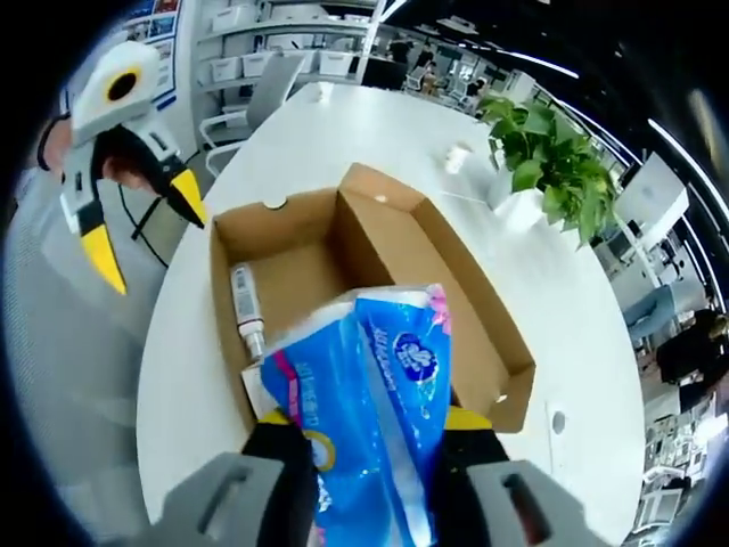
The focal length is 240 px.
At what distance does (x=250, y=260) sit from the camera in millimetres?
282

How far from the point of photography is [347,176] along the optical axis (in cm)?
25.8

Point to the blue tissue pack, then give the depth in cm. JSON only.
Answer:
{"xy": [363, 400], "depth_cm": 7.6}

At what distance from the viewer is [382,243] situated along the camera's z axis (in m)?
0.243

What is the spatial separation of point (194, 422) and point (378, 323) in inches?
9.69

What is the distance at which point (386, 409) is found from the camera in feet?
0.248

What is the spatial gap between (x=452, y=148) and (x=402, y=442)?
0.619 m

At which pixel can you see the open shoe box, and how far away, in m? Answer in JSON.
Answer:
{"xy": [342, 274], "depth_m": 0.307}

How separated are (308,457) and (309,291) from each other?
236 millimetres

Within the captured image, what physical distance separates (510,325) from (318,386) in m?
0.276

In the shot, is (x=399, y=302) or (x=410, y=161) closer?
(x=399, y=302)

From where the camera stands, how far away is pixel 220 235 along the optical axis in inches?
8.88

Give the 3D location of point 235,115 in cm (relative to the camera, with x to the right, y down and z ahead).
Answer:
(-77.4, -98.7, 89.1)

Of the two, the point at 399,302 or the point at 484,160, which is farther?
the point at 484,160

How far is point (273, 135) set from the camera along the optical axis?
49.0 cm

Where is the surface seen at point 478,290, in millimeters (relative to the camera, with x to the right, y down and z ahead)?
(142, -4, 305)

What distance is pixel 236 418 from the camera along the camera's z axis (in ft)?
0.633

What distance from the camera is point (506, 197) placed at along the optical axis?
444 mm

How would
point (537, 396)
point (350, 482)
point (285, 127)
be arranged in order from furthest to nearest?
point (285, 127)
point (537, 396)
point (350, 482)
